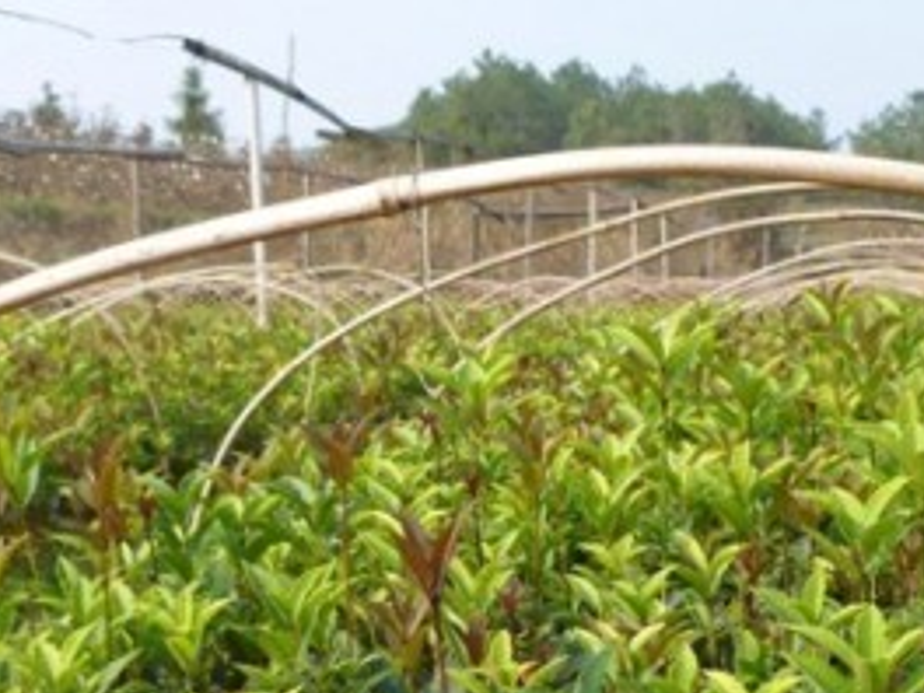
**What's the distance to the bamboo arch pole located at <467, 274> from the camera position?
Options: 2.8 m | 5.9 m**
2.8 m

